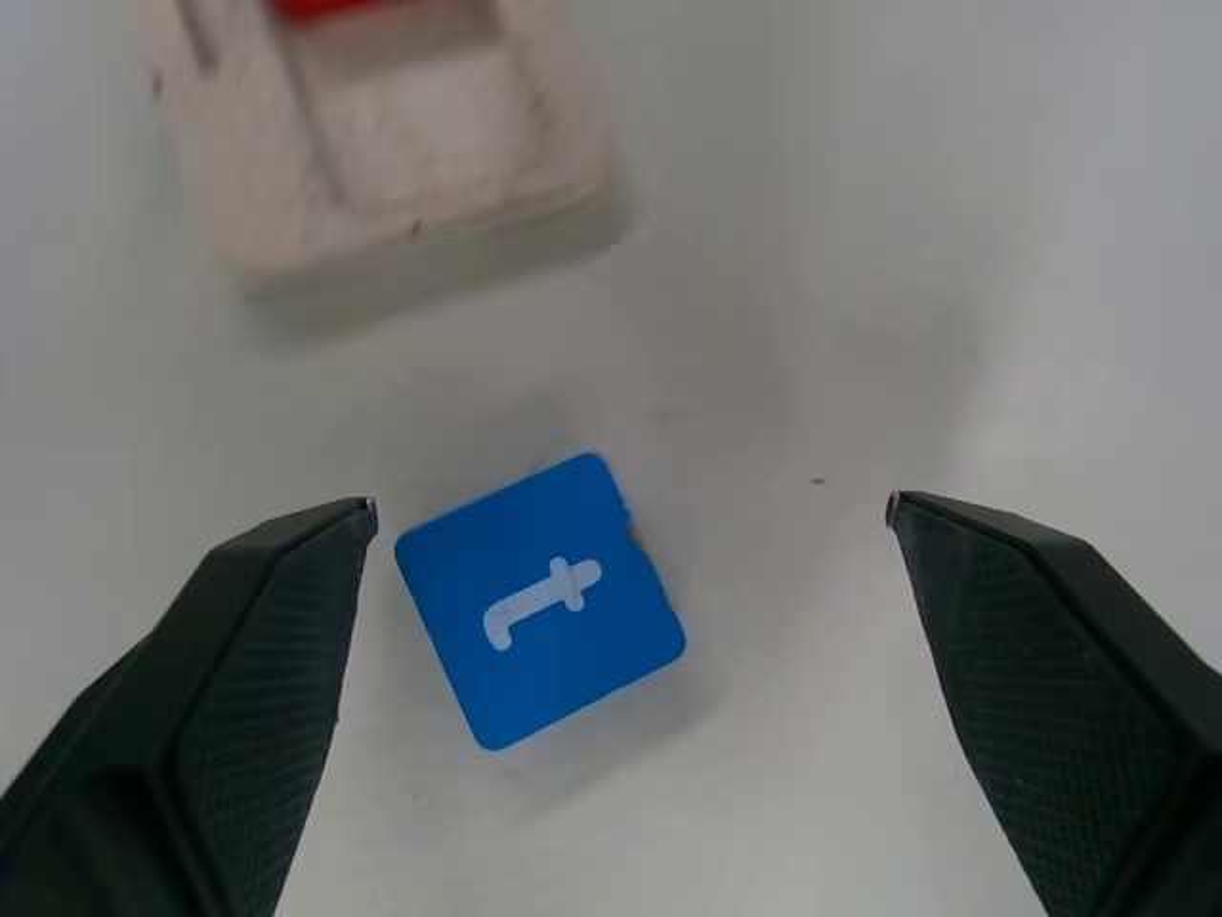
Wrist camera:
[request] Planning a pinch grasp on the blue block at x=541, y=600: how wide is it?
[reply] Maybe 3.3 cm.
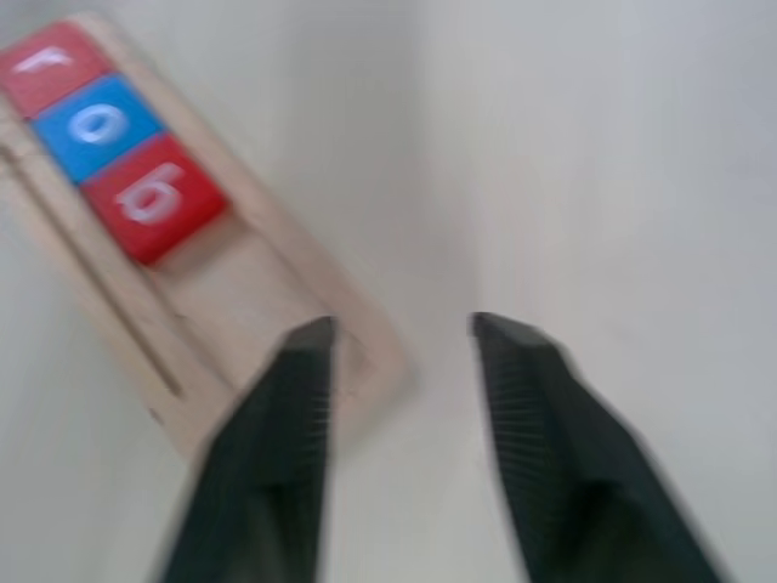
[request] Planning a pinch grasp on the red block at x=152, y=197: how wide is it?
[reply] Maybe 3.1 cm.
